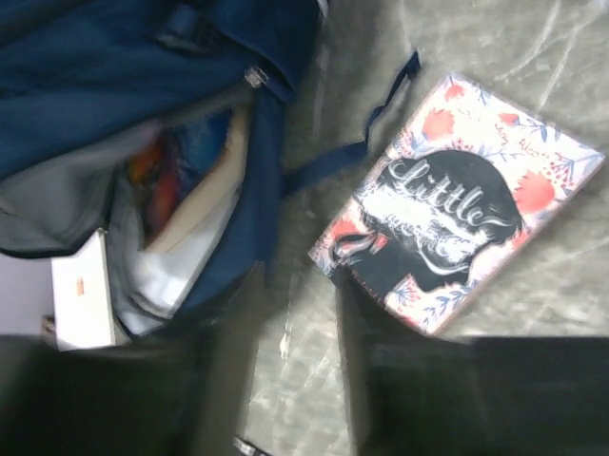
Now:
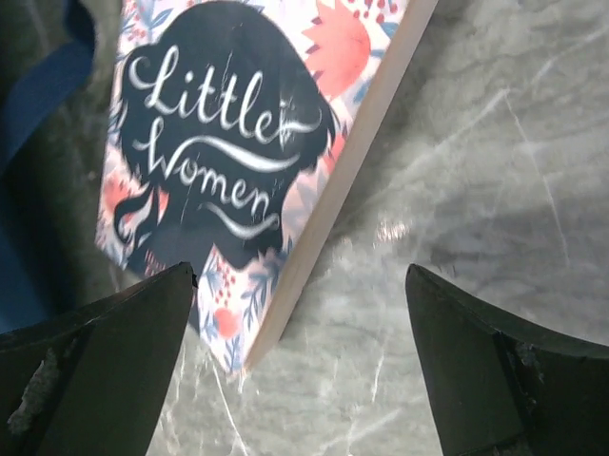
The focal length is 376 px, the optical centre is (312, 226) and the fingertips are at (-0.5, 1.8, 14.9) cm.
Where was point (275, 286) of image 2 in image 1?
[456, 306]
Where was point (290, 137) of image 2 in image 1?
[491, 227]
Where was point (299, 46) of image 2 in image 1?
[510, 185]
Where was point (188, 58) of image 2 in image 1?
[435, 172]
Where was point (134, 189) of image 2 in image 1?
[362, 230]
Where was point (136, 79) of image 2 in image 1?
[394, 173]
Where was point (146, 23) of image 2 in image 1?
[413, 148]
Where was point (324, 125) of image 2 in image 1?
[515, 225]
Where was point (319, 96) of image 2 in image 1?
[516, 211]
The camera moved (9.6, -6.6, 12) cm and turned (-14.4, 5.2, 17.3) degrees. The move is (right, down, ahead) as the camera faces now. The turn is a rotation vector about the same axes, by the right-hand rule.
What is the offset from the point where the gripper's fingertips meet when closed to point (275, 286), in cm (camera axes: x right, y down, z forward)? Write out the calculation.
Match in image 1: (456, 306)
Lens distortion: small
With the camera's turn undone = (456, 306) rotated by (14.4, -5.2, -17.3) degrees = (420, 171)
Disparity in x = 420 - 275 = 145 px
Pixels from centre = 420 - 312 = 108 px
Depth = (focal length · move right - pixels from centre · move ahead) / disparity = (376 · 9.6 - 108 · 12) / 145 = (3609.6 - 1296) / 145 = 2313.6 / 145 = 16.0 cm
Right of the camera = (x - centre x) · depth / focal length = (275 - 312) · 16.0 / 376 = -1.6 cm
Down from the camera = (y - centre y) · depth / focal length = (286 - 226) · 16.0 / 376 = 2.6 cm
From the fingertips = (right, down, depth) - fingertips = (-1.6, 2.6, 16.0) - (-0.5, 1.8, 14.9) = (-1.1, 0.8, 1.1) cm
Between the fingers? maybe
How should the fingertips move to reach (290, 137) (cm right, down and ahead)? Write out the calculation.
Match in image 1: (491, 227)
Lens distortion: small
With the camera's turn undone = (491, 227) rotated by (14.4, -5.2, -17.3) degrees = (437, 84)
Disparity in x = 437 - 290 = 147 px
Pixels from centre = 437 - 312 = 125 px
Depth = (focal length · move right - pixels from centre · move ahead) / disparity = (376 · 9.6 - 125 · 12) / 147 = (3609.6 - 1500) / 147 = 2109.6 / 147 = 14.4 cm
Right of the camera = (x - centre x) · depth / focal length = (290 - 312) · 14.4 / 376 = -0.8 cm
Down from the camera = (y - centre y) · depth / focal length = (137 - 226) · 14.4 / 376 = -3.4 cm
From the fingertips = (right, down, depth) - fingertips = (-0.8, -3.4, 14.4) - (-0.5, 1.8, 14.9) = (-0.3, -5.2, -0.5) cm
Between the fingers? no
